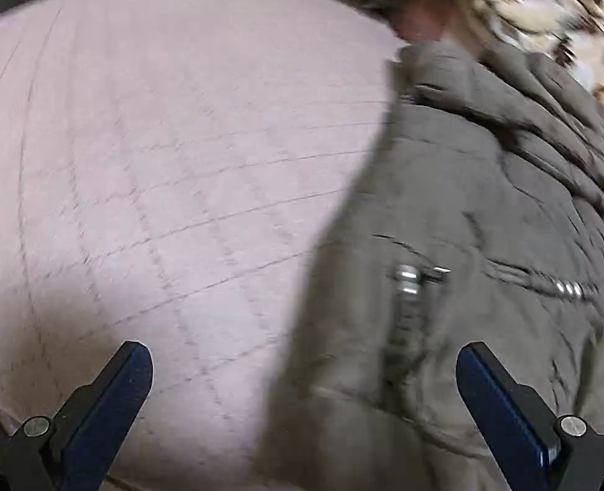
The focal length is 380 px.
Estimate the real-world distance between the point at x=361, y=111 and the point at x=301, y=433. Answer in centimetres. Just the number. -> 28.0
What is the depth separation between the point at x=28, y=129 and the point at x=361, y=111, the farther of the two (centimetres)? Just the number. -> 12.9
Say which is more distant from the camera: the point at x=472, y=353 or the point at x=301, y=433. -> point at x=301, y=433
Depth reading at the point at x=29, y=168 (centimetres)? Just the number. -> 18.2
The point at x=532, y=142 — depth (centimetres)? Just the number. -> 30.5
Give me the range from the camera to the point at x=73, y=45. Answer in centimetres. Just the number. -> 29.3
